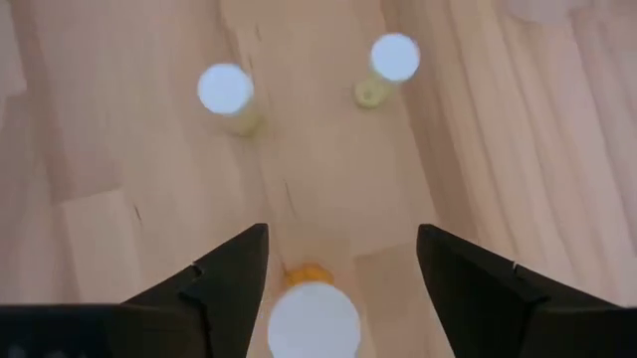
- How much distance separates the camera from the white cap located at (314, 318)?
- ~14.9 cm.
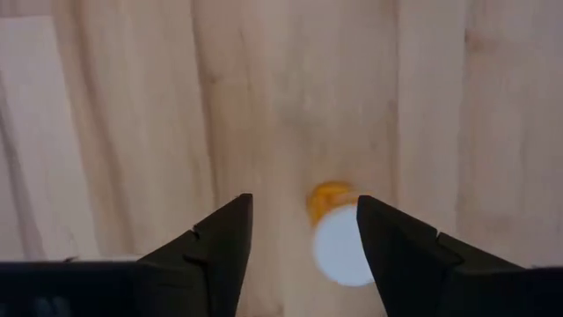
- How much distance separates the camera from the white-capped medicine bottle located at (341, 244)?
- ~16.6 cm.
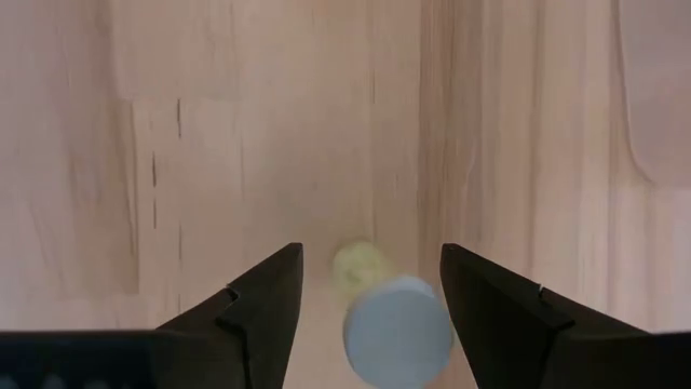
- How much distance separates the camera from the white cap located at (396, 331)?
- ~7.9 cm.
